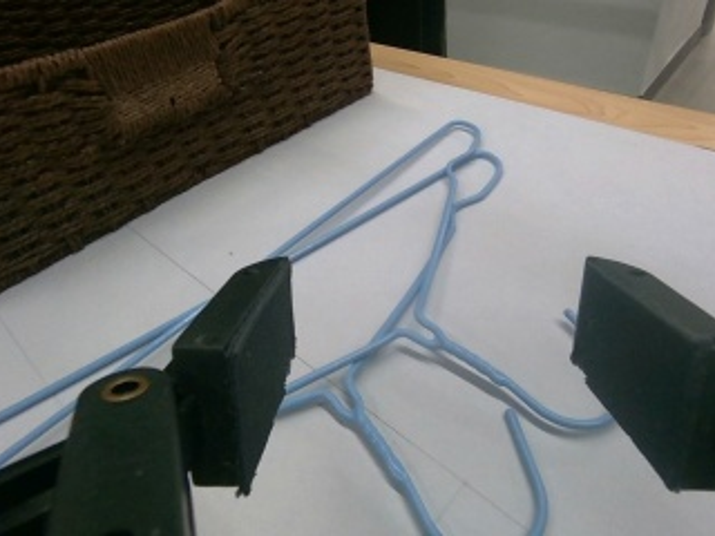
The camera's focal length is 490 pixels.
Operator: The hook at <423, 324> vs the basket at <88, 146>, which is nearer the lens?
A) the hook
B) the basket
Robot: A) the hook
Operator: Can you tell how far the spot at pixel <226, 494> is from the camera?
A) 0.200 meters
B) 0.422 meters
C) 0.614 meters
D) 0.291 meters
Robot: A) 0.200 meters
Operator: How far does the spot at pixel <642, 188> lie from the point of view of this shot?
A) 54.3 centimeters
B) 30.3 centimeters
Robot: B) 30.3 centimeters
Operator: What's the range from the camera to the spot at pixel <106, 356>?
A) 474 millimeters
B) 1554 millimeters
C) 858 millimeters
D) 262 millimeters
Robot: D) 262 millimeters
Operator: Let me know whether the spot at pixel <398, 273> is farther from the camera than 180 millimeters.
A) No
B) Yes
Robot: B) Yes
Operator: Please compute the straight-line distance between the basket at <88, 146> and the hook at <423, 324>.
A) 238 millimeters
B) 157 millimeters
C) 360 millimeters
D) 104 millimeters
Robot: A) 238 millimeters
